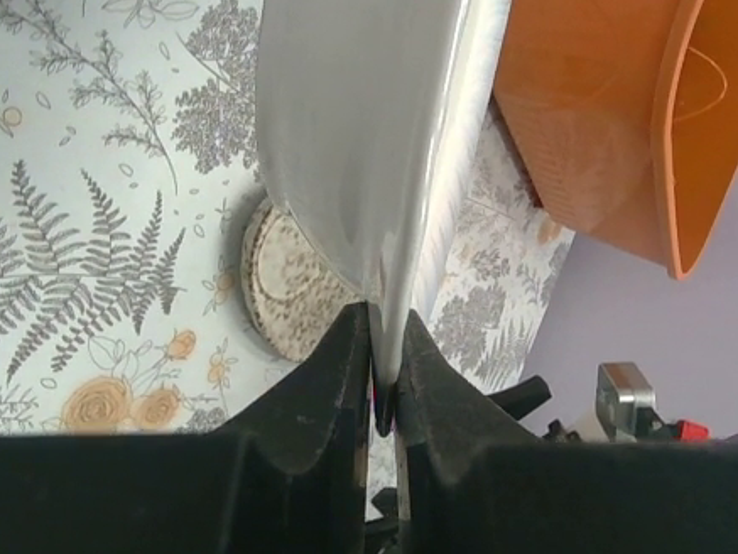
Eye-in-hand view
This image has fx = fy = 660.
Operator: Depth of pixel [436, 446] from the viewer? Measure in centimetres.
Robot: ~7.3 centimetres
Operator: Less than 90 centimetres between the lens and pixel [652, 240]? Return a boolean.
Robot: True
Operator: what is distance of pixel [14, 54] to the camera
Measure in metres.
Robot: ~0.258 metres
